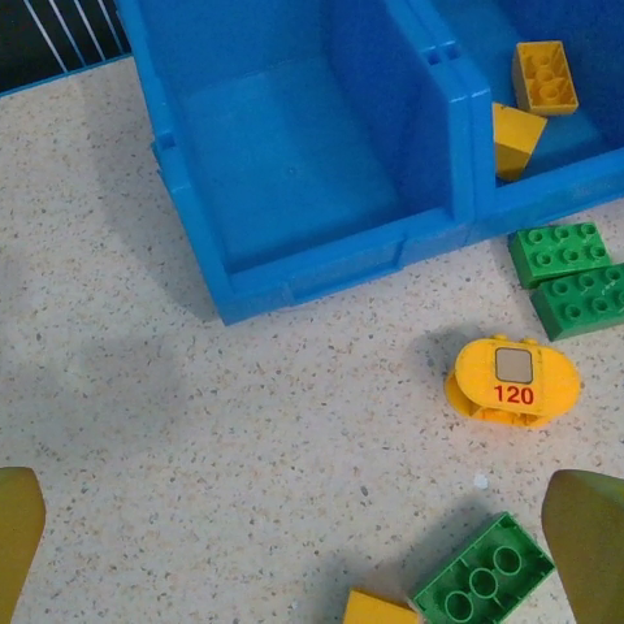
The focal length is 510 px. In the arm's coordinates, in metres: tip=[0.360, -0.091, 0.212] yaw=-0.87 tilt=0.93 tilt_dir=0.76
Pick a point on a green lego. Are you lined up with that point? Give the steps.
Green lego: at (551, 252)
Spot straight below the gripper: (318, 538)
Offset right in the picture ≈ 0.145 m
Offset up in the picture ≈ 0.160 m
Picture right, in the arm's axes = (cos(yaw), sin(yaw)) = (cos(-0.87), sin(-0.87)) = (0.645, -0.764)
Picture up, in the arm's axes = (-sin(yaw), cos(yaw)) = (0.764, 0.645)
Move = offset right × picture right + offset up × picture up = 0.145 × (0.645, -0.764) + 0.160 × (0.764, 0.645) = (0.216, -0.008) m
Target = tip + move = (0.360, -0.091) + (0.216, -0.008) = (0.576, -0.099) m
Length of the move = √(0.216² + (-0.008)²) = 0.216 m
Lined up (within 0.02 m)? 0.216 ≥ 0.02, so no
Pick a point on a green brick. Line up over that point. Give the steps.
Green brick: at (596, 299)
Spot straight below the gripper: (318, 538)
Offset right in the picture ≈ 0.161 m
Offset up in the picture ≈ 0.124 m
Picture right, in the arm's axes = (cos(yaw), sin(yaw)) = (cos(-0.87), sin(-0.87)) = (0.645, -0.764)
Picture up, in the arm's axes = (-sin(yaw), cos(yaw)) = (0.764, 0.645)
Move = offset right × picture right + offset up × picture up = 0.161 × (0.645, -0.764) + 0.124 × (0.764, 0.645) = (0.199, -0.043) m
Target = tip + move = (0.360, -0.091) + (0.199, -0.043) = (0.559, -0.134) m
Length of the move = √(0.199² + (-0.043)²) = 0.204 m
Lined up already (within 0.02 m)? 0.204 ≥ 0.02, so no
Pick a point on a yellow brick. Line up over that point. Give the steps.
Yellow brick: at (518, 129)
Spot straight below the gripper: (318, 538)
Offset right in the picture ≈ 0.135 m
Offset up in the picture ≈ 0.242 m
Picture right, in the arm's axes = (cos(yaw), sin(yaw)) = (cos(-0.87), sin(-0.87)) = (0.645, -0.764)
Picture up, in the arm's axes = (-sin(yaw), cos(yaw)) = (0.764, 0.645)
Move = offset right × picture right + offset up × picture up = 0.135 × (0.645, -0.764) + 0.242 × (0.764, 0.645) = (0.272, 0.053) m
Target = tip + move = (0.360, -0.091) + (0.272, 0.053) = (0.632, -0.038) m
Length of the move = √(0.272² + 0.053²) = 0.277 m
Lined up already (within 0.02 m)? 0.277 ≥ 0.02, so no
